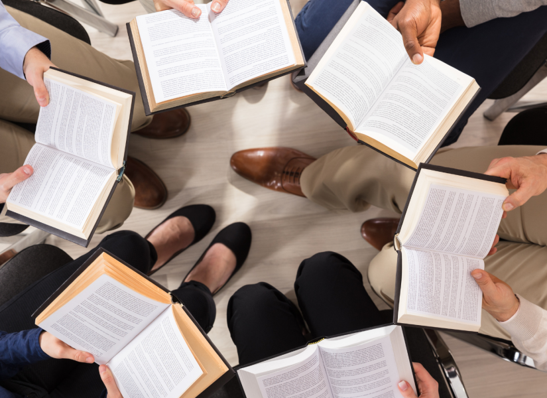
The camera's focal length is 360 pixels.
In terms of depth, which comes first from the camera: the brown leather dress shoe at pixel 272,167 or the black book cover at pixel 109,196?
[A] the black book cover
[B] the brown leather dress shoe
A
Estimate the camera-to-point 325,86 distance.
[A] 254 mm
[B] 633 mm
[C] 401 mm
B
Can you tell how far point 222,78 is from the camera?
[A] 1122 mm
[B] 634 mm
B
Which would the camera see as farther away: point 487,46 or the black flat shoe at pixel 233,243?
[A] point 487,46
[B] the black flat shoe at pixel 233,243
B
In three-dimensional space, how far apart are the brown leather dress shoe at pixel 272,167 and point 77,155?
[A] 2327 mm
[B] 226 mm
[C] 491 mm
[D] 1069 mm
C
